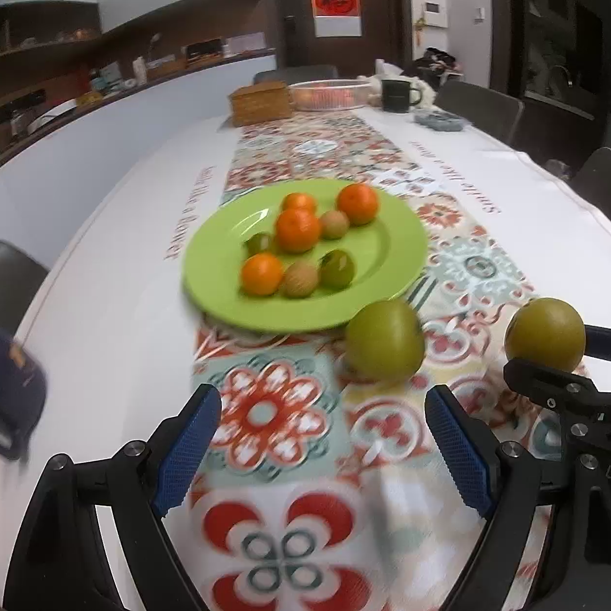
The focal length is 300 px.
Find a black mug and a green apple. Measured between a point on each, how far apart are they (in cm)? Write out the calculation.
Black mug: pixel (397, 96), depth: about 65.8 cm
Green apple: pixel (384, 340), depth: about 15.7 cm
Gap in the image plane: about 62.4 cm
Depth gap = 65.8 - 15.7 = 50.1 cm
Total distance = sqrt(gap in the image plane^2 + depth gap^2) = sqrt(62.4^2 + 50.1^2) = 80.0 cm
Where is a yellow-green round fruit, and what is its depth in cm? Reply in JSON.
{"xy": [546, 335], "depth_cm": 12.0}
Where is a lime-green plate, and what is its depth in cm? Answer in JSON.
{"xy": [375, 269], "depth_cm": 24.1}
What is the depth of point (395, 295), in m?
0.205
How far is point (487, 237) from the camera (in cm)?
28.1
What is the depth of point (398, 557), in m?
0.113
